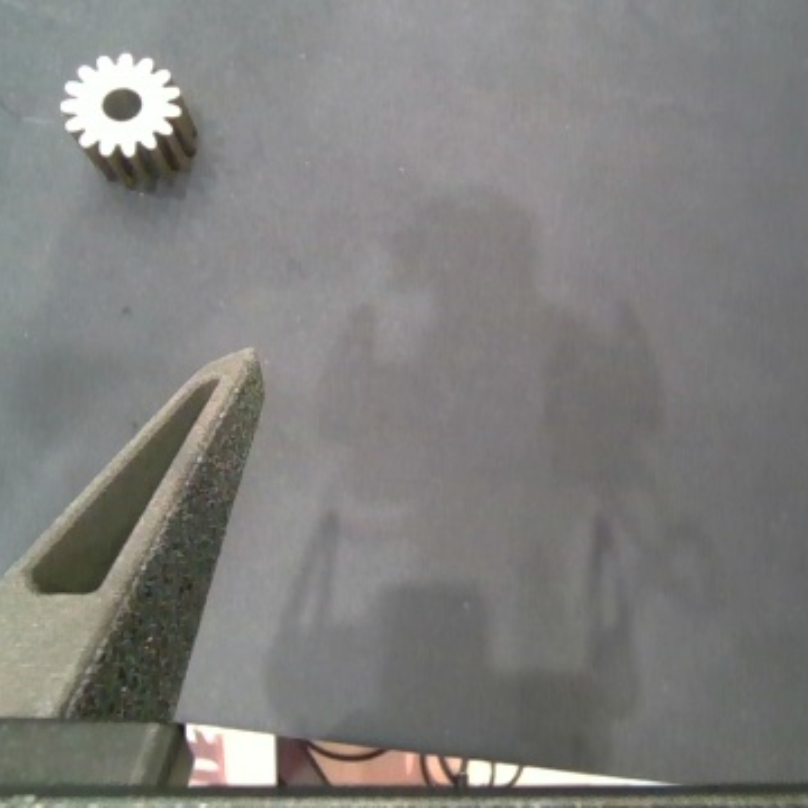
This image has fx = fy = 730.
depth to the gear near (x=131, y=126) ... 10 in
